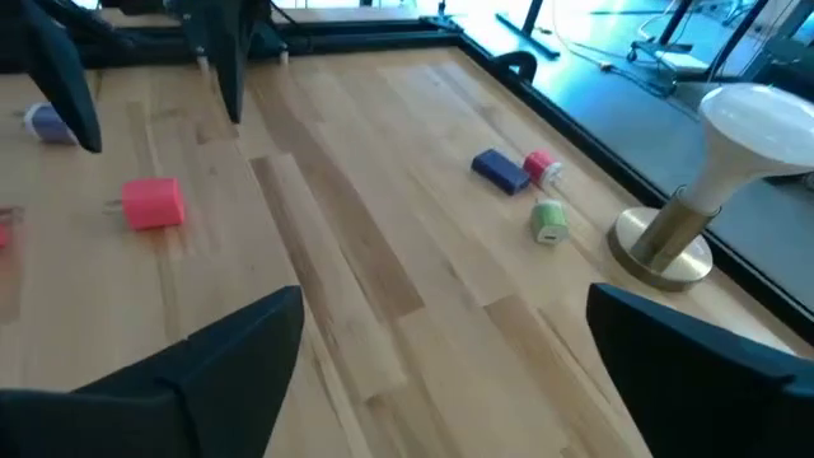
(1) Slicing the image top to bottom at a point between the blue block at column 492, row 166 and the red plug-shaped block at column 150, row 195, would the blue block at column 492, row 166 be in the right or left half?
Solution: right
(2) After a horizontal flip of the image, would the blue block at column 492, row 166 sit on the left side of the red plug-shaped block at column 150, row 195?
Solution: yes
